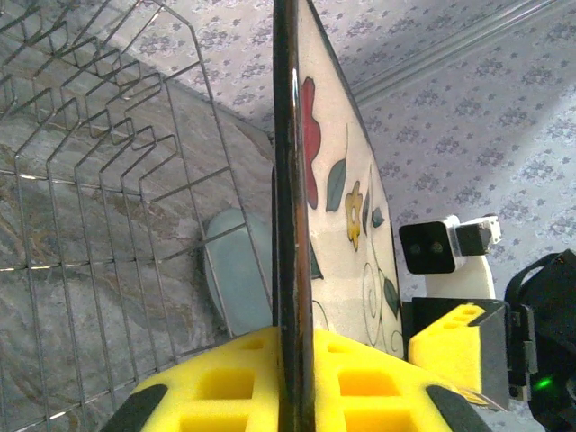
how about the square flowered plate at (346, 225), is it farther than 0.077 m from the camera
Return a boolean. True
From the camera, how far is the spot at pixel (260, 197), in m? Roughly 0.703 m
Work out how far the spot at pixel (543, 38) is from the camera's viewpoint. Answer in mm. Roughly 680 mm
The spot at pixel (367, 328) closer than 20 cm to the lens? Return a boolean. True
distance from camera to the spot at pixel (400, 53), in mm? Roughly 730 mm
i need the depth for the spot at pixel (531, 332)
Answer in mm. Roughly 229 mm
